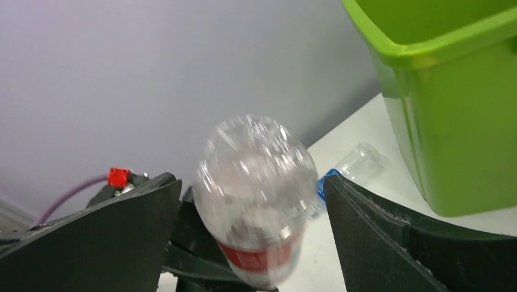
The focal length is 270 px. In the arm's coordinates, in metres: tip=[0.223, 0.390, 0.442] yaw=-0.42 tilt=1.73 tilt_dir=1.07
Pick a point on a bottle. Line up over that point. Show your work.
Bottle: pixel (257, 174)
Spot straight below the gripper: (251, 177)
Offset right in the image ≈ 0.013 m
Offset up in the image ≈ -0.020 m
Image right, in the arm's axes = (cos(yaw), sin(yaw)) = (cos(-0.42), sin(-0.42)) = (0.913, -0.408)
Image up, in the arm's axes = (-sin(yaw), cos(yaw)) = (0.408, 0.913)
Move = offset right · image right + offset up · image up = 0.013 · (0.913, -0.408) + (-0.020) · (0.408, 0.913) = (0.004, -0.024) m
Goal = tip + move = (0.223, 0.390) + (0.004, -0.024) = (0.227, 0.366) m
Length of the move = √(0.004² + (-0.024)²) = 0.024 m
Lined up before the move (within 0.02 m)? 0.024 ≥ 0.02, so no
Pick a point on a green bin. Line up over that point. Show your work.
Green bin: pixel (442, 42)
Spot straight below the gripper: (251, 177)
Offset right in the image ≈ 0.168 m
Offset up in the image ≈ 0.146 m
Image right, in the arm's axes = (cos(yaw), sin(yaw)) = (cos(-0.42), sin(-0.42)) = (0.913, -0.408)
Image up, in the arm's axes = (-sin(yaw), cos(yaw)) = (0.408, 0.913)
Move = offset right · image right + offset up · image up = 0.168 · (0.913, -0.408) + 0.146 · (0.408, 0.913) = (0.213, 0.065) m
Goal = tip + move = (0.223, 0.390) + (0.213, 0.065) = (0.436, 0.455) m
Length of the move = √(0.213² + 0.065²) = 0.223 m
Lined up before the move (within 0.02 m)? 0.223 ≥ 0.02, so no
